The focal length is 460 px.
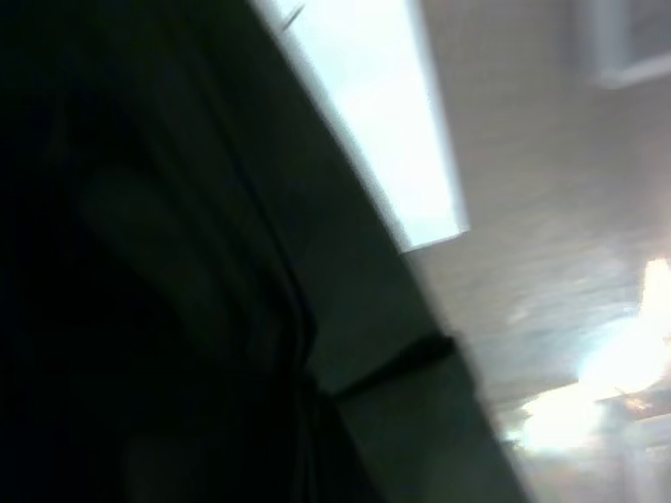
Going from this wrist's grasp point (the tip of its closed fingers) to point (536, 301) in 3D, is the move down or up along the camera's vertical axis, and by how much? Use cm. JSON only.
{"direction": "up", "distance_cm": 2.0}

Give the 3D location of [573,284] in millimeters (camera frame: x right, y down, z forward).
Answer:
(66, 9, 129)

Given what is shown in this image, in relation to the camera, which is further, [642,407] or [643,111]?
[642,407]

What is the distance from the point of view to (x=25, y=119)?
109 millimetres

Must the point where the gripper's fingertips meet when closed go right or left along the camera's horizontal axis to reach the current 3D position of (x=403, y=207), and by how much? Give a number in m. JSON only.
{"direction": "right", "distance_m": 0.024}

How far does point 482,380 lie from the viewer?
0.137 metres

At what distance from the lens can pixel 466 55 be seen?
0.110 meters

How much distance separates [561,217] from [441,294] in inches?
1.47

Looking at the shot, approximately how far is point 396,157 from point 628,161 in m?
0.060

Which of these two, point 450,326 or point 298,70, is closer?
point 298,70

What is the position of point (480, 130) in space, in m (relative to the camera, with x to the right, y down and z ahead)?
(0.036, -0.030, 0.116)

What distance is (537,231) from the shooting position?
4.89 inches

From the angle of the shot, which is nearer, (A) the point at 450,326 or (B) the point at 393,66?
(B) the point at 393,66

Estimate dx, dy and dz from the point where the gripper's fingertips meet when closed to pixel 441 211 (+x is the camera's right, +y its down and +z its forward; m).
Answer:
(0.034, -0.044, 0.027)

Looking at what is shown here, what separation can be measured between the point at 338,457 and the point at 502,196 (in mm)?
82

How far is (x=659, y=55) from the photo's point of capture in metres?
0.112

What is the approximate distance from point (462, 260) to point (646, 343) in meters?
0.062

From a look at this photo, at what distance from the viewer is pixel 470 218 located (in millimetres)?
122

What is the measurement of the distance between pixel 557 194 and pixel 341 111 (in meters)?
0.060

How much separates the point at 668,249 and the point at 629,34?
5.8 cm

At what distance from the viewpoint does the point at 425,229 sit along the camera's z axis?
12.3cm

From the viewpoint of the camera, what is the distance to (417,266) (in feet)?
0.413

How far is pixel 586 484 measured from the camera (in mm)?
150

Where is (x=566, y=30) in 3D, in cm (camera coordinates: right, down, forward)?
(5.5, -5.2, 10.9)

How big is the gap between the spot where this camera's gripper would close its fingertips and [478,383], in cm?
6.5
